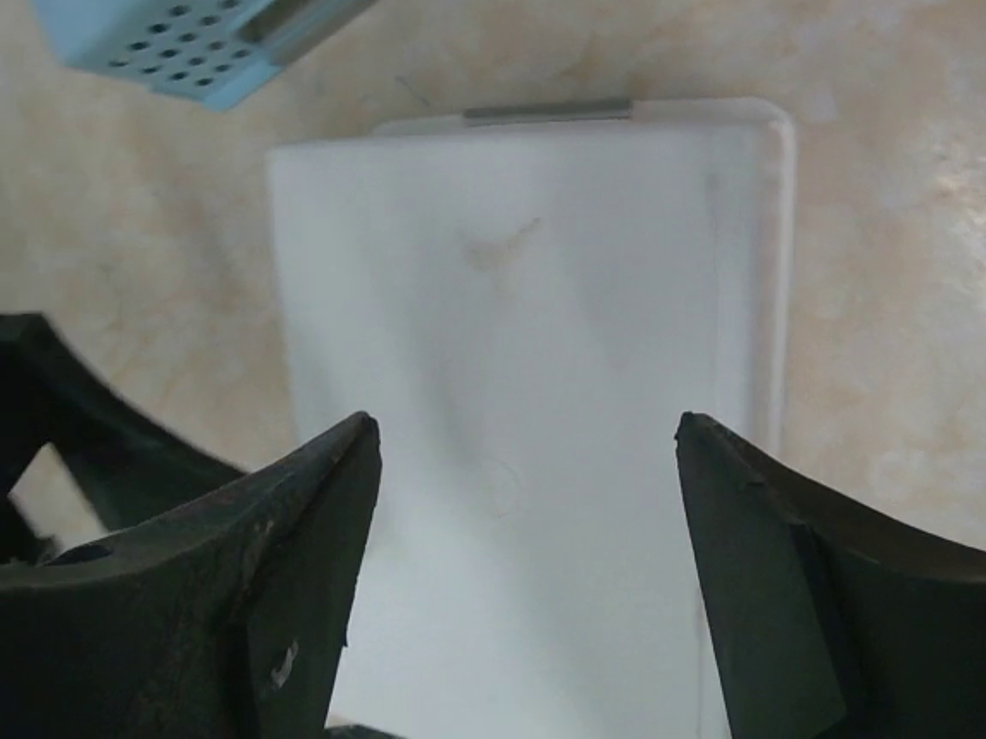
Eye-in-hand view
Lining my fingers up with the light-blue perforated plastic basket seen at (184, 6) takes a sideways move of fifteen centimetres to the left.
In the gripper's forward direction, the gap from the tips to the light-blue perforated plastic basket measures twenty-one centimetres.
